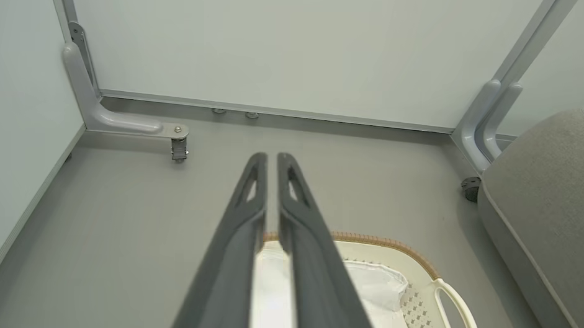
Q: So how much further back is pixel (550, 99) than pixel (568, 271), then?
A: 13.7 inches
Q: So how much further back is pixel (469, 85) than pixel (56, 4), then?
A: 13.4 inches
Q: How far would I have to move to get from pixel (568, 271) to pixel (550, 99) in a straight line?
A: 21.7 inches
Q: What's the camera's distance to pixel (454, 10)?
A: 25.0 inches
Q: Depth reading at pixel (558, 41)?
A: 27.9 inches
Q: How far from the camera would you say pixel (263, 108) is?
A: 29.9 inches
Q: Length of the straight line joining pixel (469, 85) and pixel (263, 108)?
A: 20.2 inches
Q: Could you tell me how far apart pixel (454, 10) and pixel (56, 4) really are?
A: 29.5 inches
